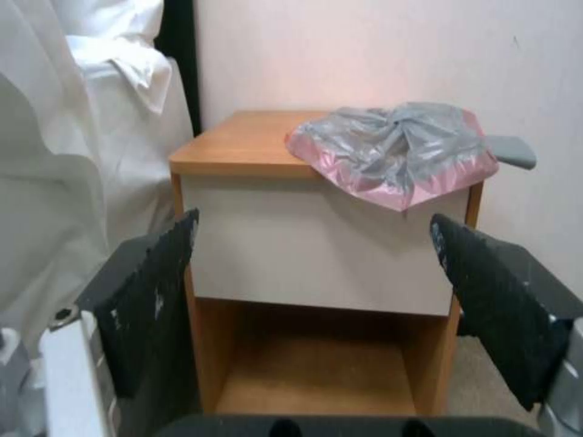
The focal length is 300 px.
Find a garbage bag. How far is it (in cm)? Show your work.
Pixel: (401, 156)
Opposite edges: (310, 164), (489, 150)
Apparent size = √((489 − 310)² + (164 − 150)²) = 180 px
True size ≈ 18.7 cm
Distance from the camera = focal length × true size ÷ apparent size = 300 × 18.7 ÷ 180 = 31.2 cm
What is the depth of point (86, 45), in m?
0.412
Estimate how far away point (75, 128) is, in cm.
22.2
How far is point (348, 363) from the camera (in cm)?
61.8
